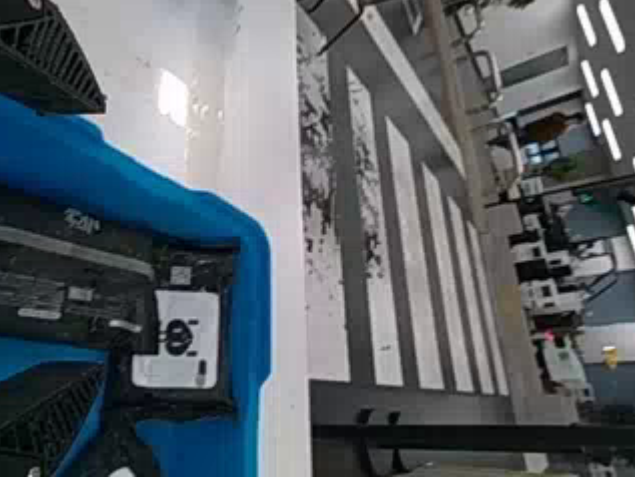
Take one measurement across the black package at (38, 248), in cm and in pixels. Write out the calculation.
Physical size ≈ 7.9 cm
Edge pixels: (30, 337), (43, 201)
Size in the image = sqrt((43 - 30)^2 + (337 - 201)^2) = 137 px
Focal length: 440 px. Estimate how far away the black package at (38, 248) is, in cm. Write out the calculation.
Distance from the camera = focal length * physical size / size in the image = 440 * 7.9 / 137 = 25.4 cm
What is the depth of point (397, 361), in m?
2.714
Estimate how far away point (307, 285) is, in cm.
202.9
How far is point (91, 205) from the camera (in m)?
0.281
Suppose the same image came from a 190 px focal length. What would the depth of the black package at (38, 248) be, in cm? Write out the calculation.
Distance from the camera = focal length * physical size / size in the image = 190 * 7.9 / 137 = 11.0 cm
